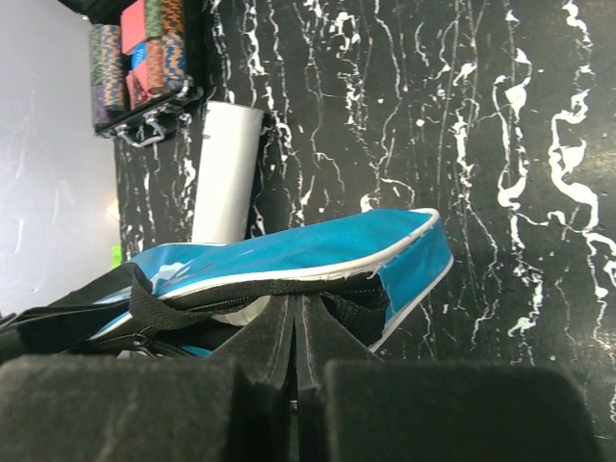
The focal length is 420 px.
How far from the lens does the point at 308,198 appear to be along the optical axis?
462 mm

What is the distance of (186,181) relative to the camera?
2.023ft

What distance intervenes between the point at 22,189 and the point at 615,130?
2.674ft

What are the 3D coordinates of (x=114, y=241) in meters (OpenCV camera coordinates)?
(-0.376, 0.020, 0.797)

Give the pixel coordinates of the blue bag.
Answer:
(295, 252)

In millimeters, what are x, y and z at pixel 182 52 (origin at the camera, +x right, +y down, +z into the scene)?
(-170, -241, 558)

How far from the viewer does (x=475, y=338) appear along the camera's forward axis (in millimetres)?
347

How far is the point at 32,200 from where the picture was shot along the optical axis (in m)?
0.709

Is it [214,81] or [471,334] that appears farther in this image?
[214,81]

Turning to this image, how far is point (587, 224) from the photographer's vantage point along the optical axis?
0.295 meters

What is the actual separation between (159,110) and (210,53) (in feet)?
0.359

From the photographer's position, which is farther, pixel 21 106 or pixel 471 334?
pixel 21 106

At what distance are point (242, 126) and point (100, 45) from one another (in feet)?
1.318

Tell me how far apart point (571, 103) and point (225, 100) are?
399mm

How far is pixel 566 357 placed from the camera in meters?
0.304

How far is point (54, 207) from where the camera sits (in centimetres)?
73.6

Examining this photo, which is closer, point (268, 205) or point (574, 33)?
point (574, 33)

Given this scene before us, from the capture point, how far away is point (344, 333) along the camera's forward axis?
9.4 centimetres
